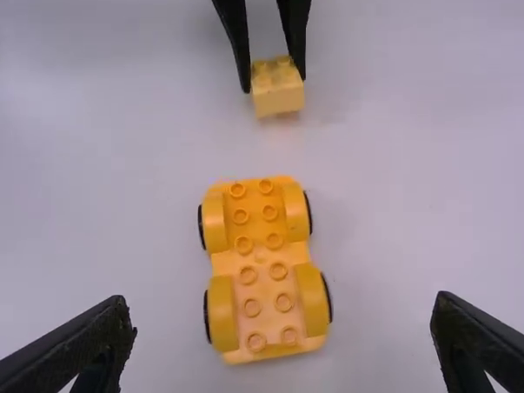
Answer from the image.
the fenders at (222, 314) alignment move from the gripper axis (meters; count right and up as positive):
-0.026, -0.043
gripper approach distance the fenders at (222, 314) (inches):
1.6
